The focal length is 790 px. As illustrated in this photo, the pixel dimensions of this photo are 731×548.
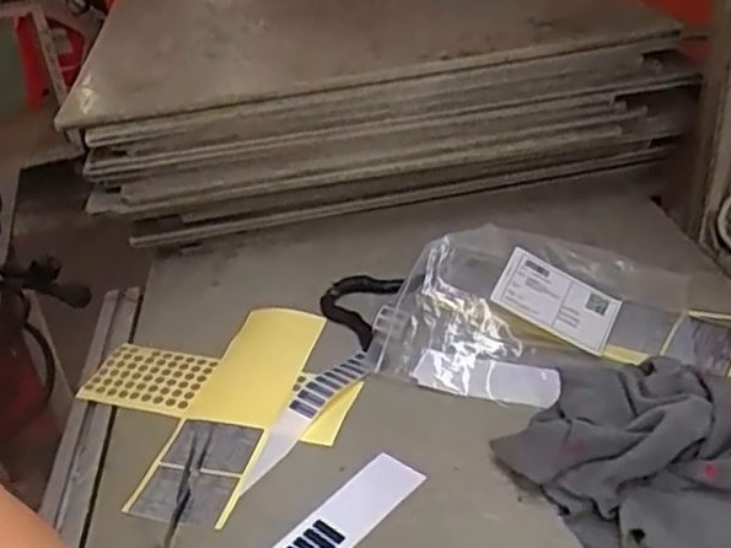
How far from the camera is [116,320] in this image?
834mm

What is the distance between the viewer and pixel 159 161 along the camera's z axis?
33.38 inches

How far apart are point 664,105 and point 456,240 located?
0.386 m

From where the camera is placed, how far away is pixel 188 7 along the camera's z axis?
4.196 feet

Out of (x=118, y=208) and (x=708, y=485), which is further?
(x=118, y=208)

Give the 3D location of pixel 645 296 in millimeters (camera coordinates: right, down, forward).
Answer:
(262, 21, 759)

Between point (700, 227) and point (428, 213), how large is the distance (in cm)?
30.5

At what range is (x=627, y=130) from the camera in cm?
94.9

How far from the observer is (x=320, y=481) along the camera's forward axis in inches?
24.20

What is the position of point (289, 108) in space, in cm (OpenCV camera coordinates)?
(-8.2, -17.7, 84.6)

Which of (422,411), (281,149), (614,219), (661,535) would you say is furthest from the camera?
(614,219)

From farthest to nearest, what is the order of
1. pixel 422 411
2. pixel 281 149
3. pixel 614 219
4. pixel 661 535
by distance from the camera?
pixel 614 219, pixel 281 149, pixel 422 411, pixel 661 535

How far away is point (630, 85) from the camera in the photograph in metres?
0.936

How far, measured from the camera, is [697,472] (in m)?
0.566

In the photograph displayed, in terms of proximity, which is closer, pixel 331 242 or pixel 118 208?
pixel 118 208

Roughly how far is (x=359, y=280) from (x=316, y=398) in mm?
204

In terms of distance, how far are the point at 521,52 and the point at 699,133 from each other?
0.797 feet

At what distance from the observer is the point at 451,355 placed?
27.89 inches

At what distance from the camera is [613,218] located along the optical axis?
96.0cm

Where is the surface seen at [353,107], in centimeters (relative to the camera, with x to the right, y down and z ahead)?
(-1.4, -18.0, 85.7)

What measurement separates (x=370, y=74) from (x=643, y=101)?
32.6 cm

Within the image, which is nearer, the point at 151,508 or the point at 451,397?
the point at 151,508

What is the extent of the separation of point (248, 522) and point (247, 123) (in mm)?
438
